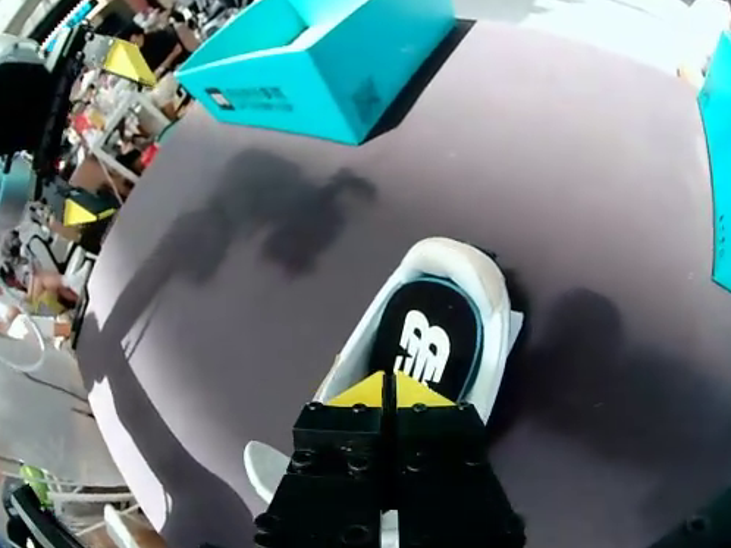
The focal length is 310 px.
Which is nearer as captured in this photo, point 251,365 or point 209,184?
point 251,365

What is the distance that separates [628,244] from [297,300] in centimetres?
31.6

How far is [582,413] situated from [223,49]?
28.40 inches

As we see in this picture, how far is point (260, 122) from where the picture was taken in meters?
0.407

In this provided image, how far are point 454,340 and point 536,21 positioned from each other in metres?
0.527

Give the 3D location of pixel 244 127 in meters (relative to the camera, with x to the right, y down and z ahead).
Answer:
(-0.209, -0.243, 0.452)

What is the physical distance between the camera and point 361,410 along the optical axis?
0.084m

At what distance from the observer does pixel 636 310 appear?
7.10 inches

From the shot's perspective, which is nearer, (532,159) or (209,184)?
(532,159)

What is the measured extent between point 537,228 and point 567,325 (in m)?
0.087

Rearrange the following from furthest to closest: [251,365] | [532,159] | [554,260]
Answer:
[251,365] → [532,159] → [554,260]

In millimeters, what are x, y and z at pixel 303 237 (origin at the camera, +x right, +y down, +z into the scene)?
(-66, -38, 321)

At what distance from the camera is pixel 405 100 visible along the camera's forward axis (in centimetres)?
33.8

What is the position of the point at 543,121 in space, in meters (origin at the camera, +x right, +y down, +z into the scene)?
(0.190, -0.164, 0.263)

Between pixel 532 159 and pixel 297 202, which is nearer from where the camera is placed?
pixel 532 159

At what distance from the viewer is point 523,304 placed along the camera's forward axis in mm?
222

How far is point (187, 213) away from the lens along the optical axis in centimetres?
42.9

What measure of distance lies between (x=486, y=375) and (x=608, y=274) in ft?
0.531

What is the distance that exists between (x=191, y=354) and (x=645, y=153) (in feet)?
1.872

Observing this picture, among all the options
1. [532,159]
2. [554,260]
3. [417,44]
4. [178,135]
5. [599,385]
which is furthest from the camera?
[178,135]

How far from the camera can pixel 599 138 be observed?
23.3 centimetres

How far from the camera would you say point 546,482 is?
0.168 meters

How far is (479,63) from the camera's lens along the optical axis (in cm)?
32.1
